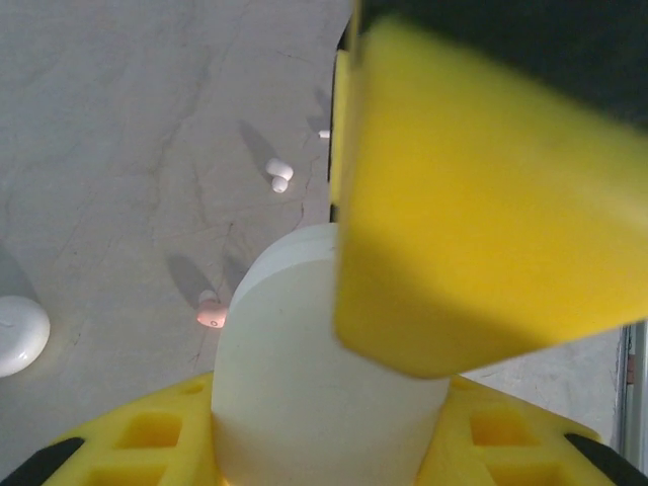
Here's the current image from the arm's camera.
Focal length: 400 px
what's the real distance the point at (161, 285) to the rounded white plastic charging case near (267, 395)
Use mm. 232 mm
Say the depth of the point at (161, 285). Use mm. 274 mm
Please verify whether the lens is less than 100 mm from the rounded white plastic charging case near (267, 395). yes
What is the distance between the camera and the point at (254, 300)? Use mm. 64 mm
Give me the direct distance from the point at (51, 257) to the point at (28, 146). Use mm. 112 mm
